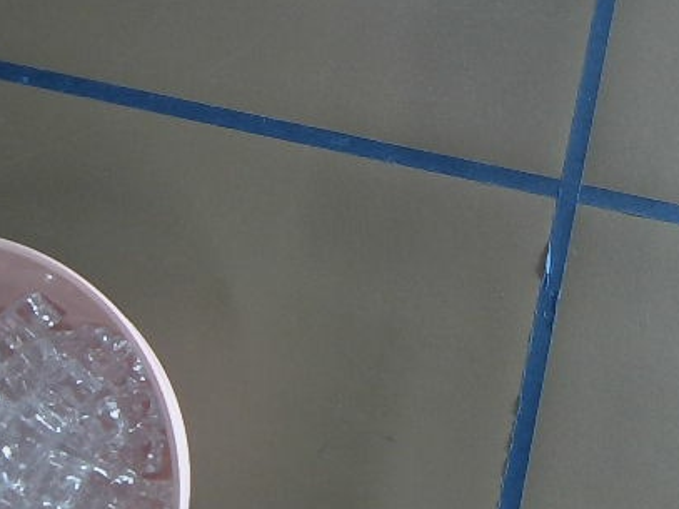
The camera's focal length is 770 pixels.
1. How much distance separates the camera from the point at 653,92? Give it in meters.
About 0.390 m from the camera.
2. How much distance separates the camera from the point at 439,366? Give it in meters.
About 0.381 m from the camera.
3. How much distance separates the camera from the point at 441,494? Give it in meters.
About 0.373 m from the camera.
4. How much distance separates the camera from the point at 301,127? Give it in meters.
About 0.403 m from the camera.
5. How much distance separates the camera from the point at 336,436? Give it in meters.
About 0.380 m from the camera.
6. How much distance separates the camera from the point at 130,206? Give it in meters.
About 0.405 m from the camera.
